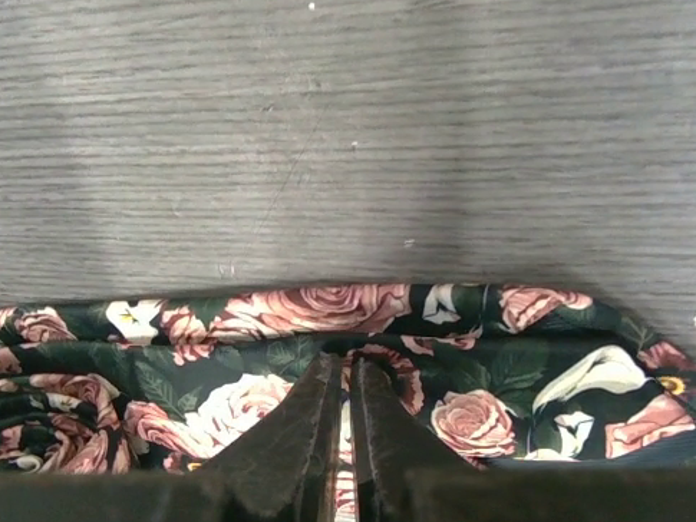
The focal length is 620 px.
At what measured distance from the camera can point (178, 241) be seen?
14.7cm

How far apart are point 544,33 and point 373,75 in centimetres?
3.0

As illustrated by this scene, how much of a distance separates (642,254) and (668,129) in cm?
2.4

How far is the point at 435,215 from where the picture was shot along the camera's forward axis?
0.126m

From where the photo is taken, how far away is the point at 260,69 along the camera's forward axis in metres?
0.121

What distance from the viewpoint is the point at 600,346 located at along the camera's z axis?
122 mm

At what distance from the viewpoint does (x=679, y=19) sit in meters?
0.099

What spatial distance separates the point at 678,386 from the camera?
123mm

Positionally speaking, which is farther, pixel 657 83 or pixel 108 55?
pixel 108 55

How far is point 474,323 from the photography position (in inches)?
5.10

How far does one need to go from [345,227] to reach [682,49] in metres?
0.069

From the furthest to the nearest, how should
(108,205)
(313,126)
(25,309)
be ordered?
(25,309) → (108,205) → (313,126)

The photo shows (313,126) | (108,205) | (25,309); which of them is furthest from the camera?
(25,309)

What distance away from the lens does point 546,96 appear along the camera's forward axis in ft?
0.360

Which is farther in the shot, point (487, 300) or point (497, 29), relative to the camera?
point (487, 300)

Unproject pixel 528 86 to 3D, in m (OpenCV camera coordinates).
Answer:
(0.032, -0.030, 0.110)

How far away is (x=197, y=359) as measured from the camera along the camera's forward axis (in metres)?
0.152

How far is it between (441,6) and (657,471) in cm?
9.2

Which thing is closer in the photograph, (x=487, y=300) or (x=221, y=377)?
(x=487, y=300)

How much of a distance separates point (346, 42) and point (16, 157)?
0.085m

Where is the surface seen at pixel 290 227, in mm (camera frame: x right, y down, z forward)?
(-13, -7, 137)

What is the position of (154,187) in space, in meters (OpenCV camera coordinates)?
(-0.043, -0.016, 0.141)

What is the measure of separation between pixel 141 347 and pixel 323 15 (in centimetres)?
9.2
